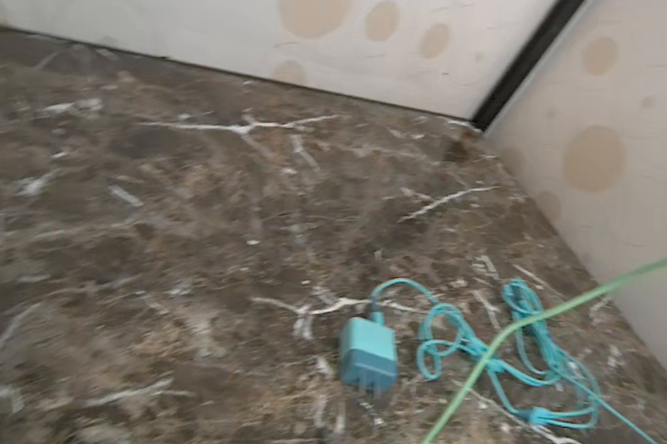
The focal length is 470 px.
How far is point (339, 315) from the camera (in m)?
0.41
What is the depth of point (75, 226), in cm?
33.6
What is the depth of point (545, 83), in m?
0.85
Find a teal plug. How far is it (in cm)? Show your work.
Location: (369, 370)
Endpoints: (340, 353), (395, 353)
Size in pixels = 395 - 340 = 55 px
Real size ≈ 4.5 cm
Depth = focal length × real size / size in pixels = 470 × 4.5 / 55 = 38.5 cm
